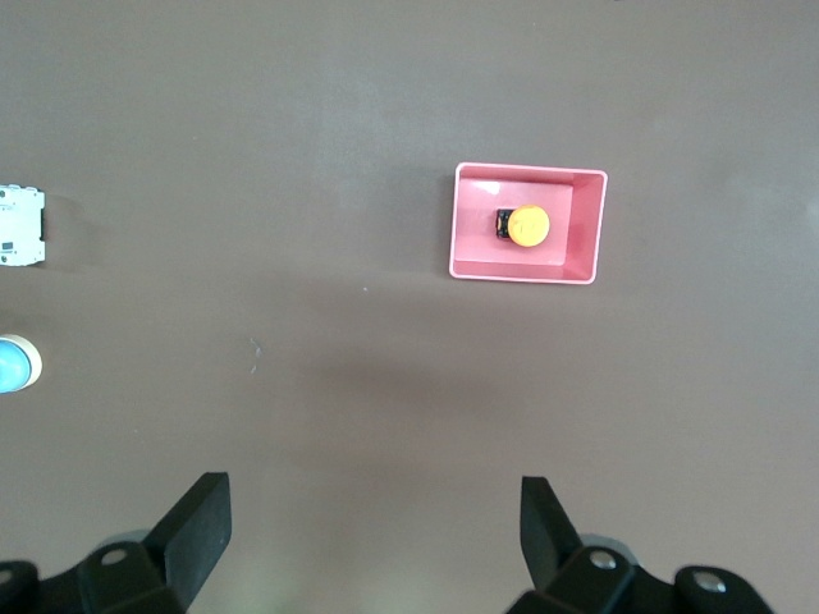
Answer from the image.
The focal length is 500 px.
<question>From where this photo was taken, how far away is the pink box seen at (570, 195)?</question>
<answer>Depth: 53.3 cm.</answer>
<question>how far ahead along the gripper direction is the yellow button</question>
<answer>31.1 cm along the approach axis.</answer>
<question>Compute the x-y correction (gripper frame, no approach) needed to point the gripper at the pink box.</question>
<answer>Roughly 18.4 cm right and 13.9 cm up.</answer>
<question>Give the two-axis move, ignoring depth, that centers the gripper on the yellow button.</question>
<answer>12.1 cm right and 10.7 cm up.</answer>
